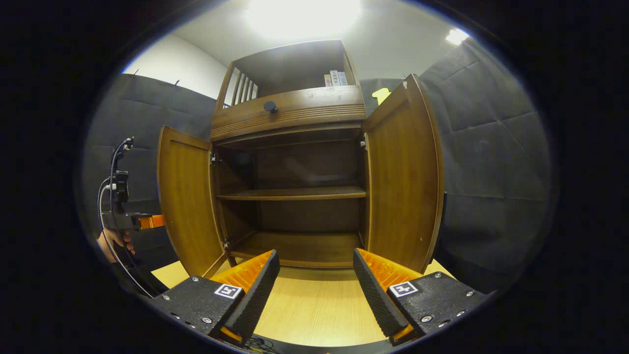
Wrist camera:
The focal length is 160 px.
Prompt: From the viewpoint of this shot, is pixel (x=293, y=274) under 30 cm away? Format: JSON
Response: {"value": false}

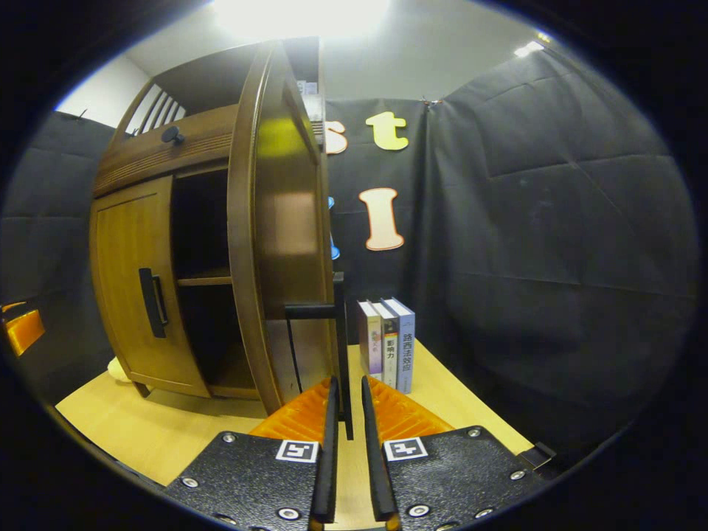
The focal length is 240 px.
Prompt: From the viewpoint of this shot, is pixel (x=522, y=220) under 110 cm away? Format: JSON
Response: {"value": true}

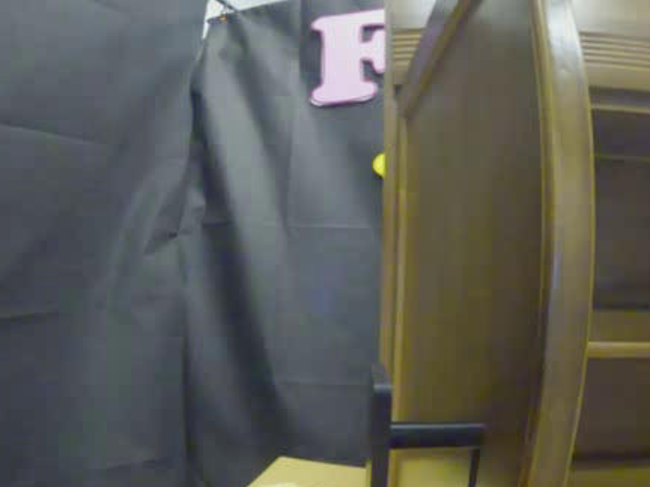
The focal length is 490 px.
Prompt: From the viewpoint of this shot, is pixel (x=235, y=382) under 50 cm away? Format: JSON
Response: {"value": false}

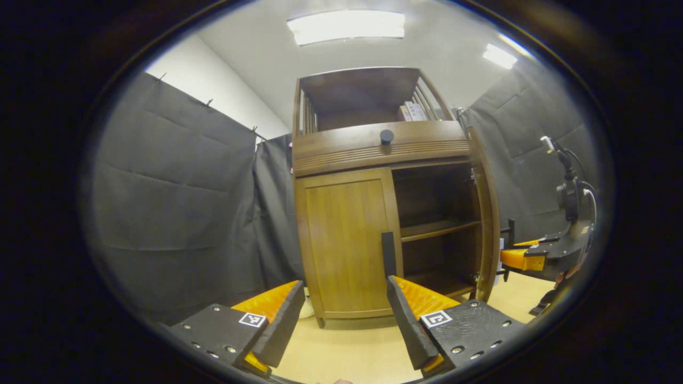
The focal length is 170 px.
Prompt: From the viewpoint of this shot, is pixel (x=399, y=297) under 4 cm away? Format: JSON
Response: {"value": false}

